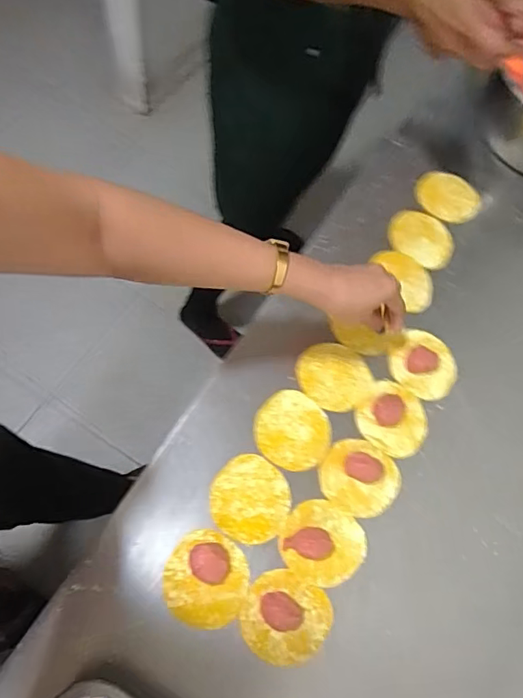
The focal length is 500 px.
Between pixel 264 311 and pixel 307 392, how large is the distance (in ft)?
0.361

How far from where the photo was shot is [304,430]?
1.849 ft

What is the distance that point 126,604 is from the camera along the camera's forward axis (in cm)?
48.0

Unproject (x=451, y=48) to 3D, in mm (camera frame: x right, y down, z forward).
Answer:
(208, -329, 549)

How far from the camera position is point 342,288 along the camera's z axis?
0.480 meters

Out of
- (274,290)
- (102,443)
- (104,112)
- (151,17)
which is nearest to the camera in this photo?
(274,290)

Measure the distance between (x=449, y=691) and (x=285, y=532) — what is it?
1.377ft

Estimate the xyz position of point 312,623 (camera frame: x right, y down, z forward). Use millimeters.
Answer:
(50, 268, 490)

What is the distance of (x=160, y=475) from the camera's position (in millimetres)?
524

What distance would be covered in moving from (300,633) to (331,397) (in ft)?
0.800

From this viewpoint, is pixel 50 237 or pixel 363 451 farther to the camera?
pixel 363 451

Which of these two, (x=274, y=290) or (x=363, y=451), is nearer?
(x=274, y=290)

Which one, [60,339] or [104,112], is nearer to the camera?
[60,339]

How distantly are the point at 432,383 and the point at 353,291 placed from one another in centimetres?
19.4

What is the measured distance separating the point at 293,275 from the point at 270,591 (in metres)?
0.307

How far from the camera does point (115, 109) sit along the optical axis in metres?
1.920

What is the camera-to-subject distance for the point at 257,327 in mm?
601

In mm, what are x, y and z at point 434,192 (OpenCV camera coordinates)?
(245, -221, 709)

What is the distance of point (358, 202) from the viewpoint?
67.7 centimetres

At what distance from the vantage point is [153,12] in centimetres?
160.7

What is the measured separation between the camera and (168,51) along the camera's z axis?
1686 mm

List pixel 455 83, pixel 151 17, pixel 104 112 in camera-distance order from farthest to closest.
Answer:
pixel 104 112, pixel 151 17, pixel 455 83

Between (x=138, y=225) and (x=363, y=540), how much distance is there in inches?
15.13
